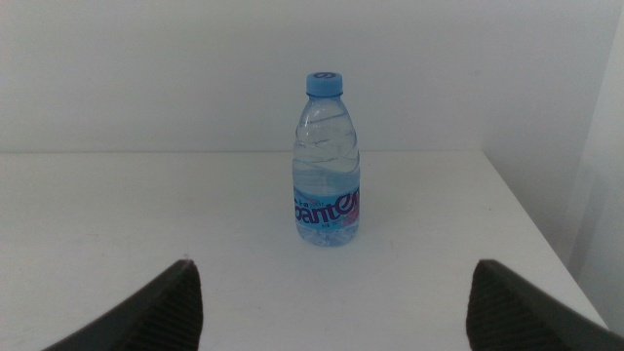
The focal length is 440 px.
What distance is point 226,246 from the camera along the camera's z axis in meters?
0.447

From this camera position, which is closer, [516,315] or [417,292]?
[516,315]

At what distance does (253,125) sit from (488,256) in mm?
364

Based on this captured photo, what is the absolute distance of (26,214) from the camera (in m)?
0.507

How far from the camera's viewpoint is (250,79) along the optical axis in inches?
23.91

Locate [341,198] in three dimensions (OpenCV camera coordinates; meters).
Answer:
(0.034, 0.020, 0.413)

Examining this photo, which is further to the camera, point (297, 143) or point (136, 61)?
point (136, 61)

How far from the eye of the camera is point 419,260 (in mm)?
422

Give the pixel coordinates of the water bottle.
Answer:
(328, 165)

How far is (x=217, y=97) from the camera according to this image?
62.2cm

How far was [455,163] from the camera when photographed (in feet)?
2.029

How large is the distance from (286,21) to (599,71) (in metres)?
0.415

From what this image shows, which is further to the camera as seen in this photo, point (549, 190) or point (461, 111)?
point (549, 190)

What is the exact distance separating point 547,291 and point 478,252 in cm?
6.9

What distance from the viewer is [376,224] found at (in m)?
0.480

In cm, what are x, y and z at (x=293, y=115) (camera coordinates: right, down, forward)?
(-1.7, -8.9, 63.0)

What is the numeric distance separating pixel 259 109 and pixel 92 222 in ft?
0.867

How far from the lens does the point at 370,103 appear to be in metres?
0.616
